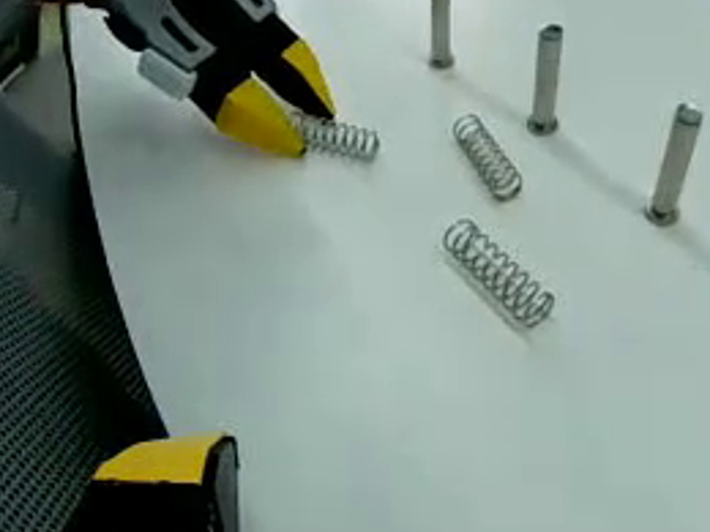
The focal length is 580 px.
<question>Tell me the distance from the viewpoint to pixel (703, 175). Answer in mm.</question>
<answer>approx. 249 millimeters</answer>
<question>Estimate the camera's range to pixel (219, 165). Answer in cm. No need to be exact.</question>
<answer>approx. 31 centimeters</answer>
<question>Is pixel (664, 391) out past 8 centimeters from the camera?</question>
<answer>yes</answer>
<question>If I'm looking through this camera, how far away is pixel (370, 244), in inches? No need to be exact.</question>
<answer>approx. 10 inches</answer>
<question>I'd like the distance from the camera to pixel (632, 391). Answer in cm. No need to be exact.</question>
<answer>approx. 19 centimeters</answer>
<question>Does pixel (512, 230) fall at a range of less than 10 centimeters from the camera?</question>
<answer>no</answer>
